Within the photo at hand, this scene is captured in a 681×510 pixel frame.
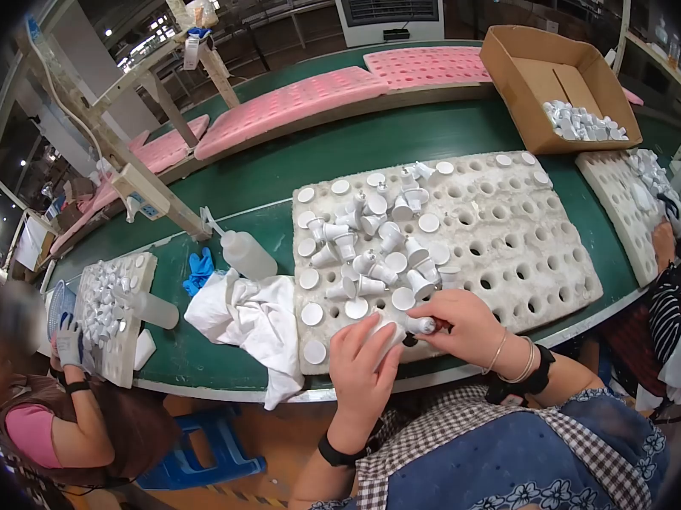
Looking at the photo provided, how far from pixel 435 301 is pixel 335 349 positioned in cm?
13.5

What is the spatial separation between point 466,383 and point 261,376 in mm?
369

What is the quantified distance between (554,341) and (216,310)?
1.962 ft

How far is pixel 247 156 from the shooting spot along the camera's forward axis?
69.7 cm

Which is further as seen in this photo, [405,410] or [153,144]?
[153,144]

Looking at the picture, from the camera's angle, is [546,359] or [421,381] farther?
[421,381]

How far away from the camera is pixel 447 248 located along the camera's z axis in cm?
38.8

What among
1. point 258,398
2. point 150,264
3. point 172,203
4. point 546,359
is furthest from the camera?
point 150,264

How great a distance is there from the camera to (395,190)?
0.465 meters

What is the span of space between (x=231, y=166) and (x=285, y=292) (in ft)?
1.540

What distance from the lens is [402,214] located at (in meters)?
0.436

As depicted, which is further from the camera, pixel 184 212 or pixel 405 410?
pixel 184 212

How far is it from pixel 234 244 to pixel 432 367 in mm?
366

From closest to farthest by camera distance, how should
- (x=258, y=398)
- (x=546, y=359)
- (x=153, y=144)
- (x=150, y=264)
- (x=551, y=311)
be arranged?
(x=546, y=359) → (x=551, y=311) → (x=258, y=398) → (x=150, y=264) → (x=153, y=144)

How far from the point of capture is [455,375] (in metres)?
0.350

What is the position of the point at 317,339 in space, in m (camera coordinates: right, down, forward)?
(-0.034, 0.127, 0.378)

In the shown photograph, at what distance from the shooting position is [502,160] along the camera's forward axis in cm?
44.4

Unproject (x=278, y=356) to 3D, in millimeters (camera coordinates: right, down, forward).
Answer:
(-102, 166, 398)

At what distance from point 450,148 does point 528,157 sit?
0.697 feet

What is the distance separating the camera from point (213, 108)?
0.925 meters

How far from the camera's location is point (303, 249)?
45.0 cm

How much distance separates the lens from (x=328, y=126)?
689mm

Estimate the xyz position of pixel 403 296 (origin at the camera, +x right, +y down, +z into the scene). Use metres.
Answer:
(0.093, 0.062, 0.376)
